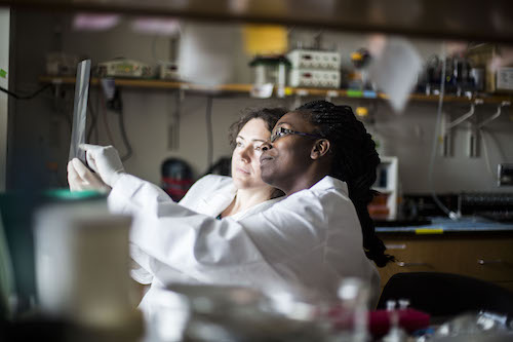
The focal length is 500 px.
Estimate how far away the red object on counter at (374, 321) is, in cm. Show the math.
Opposite edges: (335, 323), (431, 321)
Real span ≈ 14.7 cm
Span in the image = √((431 − 335)² + (323 − 321)²) = 96 px
Depth = focal length × real span ÷ span in the image = 500 × 14.7 ÷ 96 = 76.6 cm
